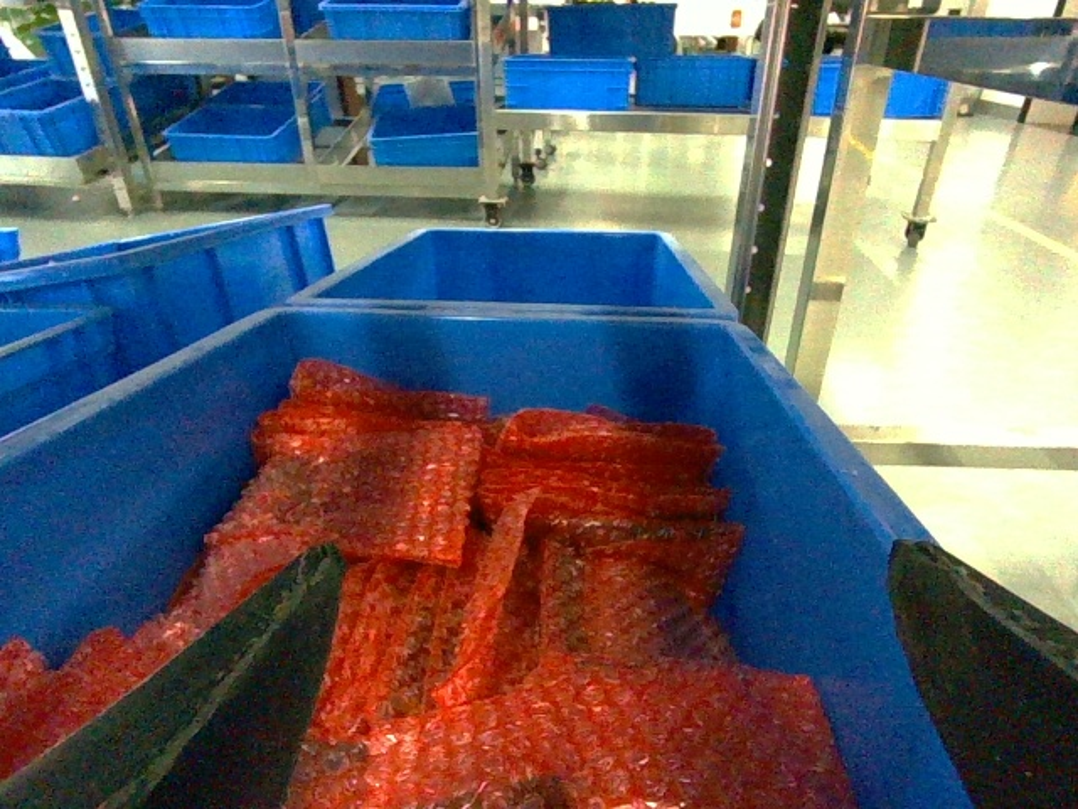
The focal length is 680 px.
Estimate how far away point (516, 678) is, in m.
0.283
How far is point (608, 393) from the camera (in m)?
0.503
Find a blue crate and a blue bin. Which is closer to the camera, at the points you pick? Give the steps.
Blue crate: pixel (462, 268), depth ≈ 94.5 cm
Blue bin: pixel (177, 287), depth ≈ 60.7 cm
Depths: 60.7 < 94.5
Closer to the camera: blue bin
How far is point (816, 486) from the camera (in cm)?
27.8
